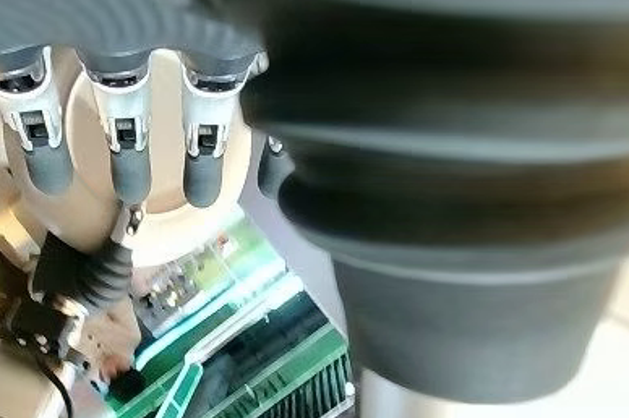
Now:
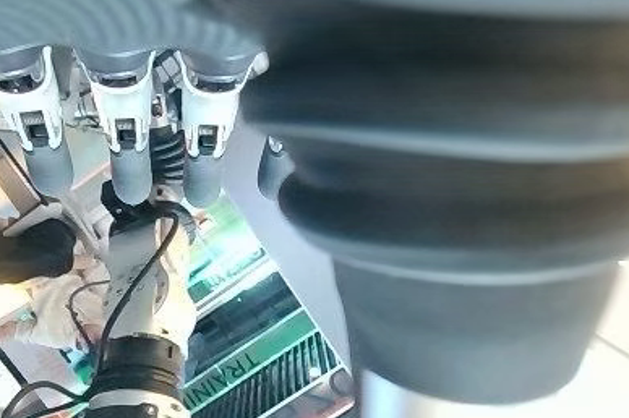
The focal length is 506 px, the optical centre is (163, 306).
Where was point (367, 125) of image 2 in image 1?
on the gripper
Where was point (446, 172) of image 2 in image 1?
on the gripper
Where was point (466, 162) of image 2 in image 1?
on the gripper
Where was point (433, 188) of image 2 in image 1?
on the gripper
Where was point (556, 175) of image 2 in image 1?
on the gripper
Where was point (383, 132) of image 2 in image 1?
on the gripper
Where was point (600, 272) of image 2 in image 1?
on the gripper
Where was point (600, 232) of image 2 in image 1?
on the gripper
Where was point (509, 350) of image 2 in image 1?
on the gripper
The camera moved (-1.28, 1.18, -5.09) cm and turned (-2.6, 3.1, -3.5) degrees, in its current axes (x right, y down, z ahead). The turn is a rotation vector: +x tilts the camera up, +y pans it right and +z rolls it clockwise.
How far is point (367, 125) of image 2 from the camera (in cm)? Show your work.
Same point in image 1: it moves with the camera, so can't triangulate
Depth by eye ~ 6.2 cm
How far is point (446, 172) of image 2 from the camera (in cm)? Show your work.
Same point in image 1: it moves with the camera, so can't triangulate
Depth by eye ~ 6.6 cm
